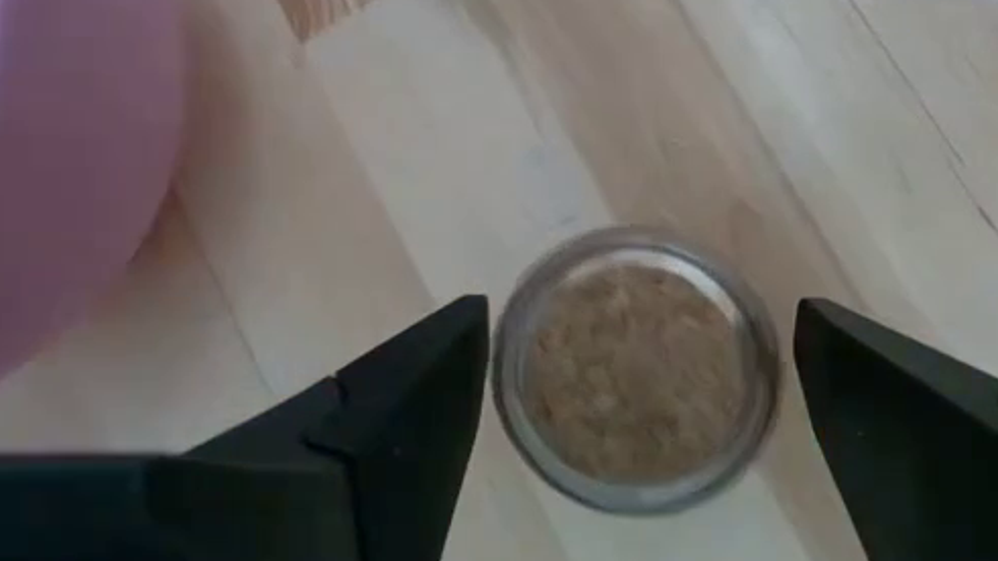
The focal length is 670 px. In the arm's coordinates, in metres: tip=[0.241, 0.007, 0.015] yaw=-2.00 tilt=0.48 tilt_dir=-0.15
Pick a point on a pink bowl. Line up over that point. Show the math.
Pink bowl: pixel (55, 23)
Going straight down, the gripper lands at: (653, 313)
Offset right in the image ~ -0.080 m
Offset up in the image ~ 0.043 m
Image right, in the arm's axes = (cos(yaw), sin(yaw)) = (cos(-2.00), sin(-2.00)) = (-0.416, -0.909)
Image up, in the arm's axes = (-sin(yaw), cos(yaw)) = (0.909, -0.416)
Move = offset right * image right + offset up * image up = -0.080 * (-0.416, -0.909) + 0.043 * (0.909, -0.416) = (0.072, 0.055) m
Goal = tip + move = (0.241, 0.007) + (0.072, 0.055) = (0.313, 0.062) m
Distance to move = sqrt(0.072**2 + 0.055**2) = 0.091 m
Lined up already (within 0.02 m)? 0.091 >= 0.02, so no
